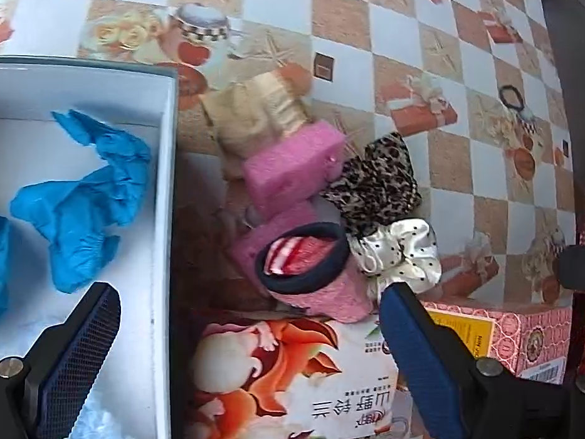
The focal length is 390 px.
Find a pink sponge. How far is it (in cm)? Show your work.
Pixel: (293, 159)
Endpoints: (249, 194), (344, 139)
Size in the image = √((344 - 249)² + (194 - 139)²) = 110 px
Real size ≈ 7.4 cm
Distance from the camera = focal length · real size / size in the image = 390 · 7.4 / 110 = 26.2 cm
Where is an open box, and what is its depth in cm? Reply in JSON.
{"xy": [7, 71], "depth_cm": 17.5}
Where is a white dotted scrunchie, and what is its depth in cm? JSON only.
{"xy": [395, 253], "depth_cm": 25.7}
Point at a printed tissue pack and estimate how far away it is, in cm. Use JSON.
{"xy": [290, 385], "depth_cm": 21.2}
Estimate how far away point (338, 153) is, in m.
0.262
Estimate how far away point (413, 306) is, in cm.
9.5
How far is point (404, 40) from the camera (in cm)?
36.0
